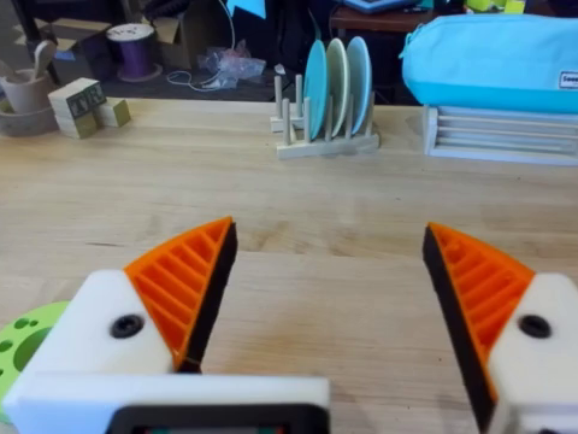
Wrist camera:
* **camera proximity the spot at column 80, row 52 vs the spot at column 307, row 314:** The spot at column 307, row 314
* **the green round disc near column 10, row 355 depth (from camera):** 12.1 inches
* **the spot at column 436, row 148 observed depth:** 19.3 inches
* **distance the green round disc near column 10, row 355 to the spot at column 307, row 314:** 7.9 inches
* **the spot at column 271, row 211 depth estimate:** 17.0 inches
